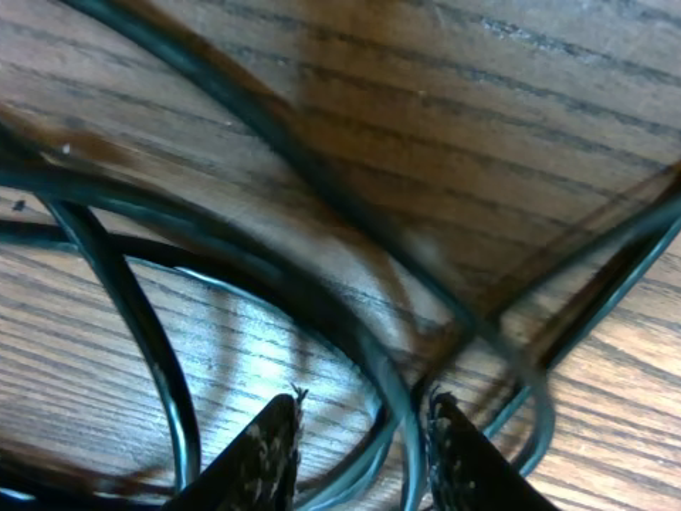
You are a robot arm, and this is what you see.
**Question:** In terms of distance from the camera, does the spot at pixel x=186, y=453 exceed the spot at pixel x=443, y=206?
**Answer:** yes

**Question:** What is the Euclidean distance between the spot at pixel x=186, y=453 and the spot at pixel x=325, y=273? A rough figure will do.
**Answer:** approximately 6 cm

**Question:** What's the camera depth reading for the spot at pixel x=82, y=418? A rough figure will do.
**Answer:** approximately 11 cm

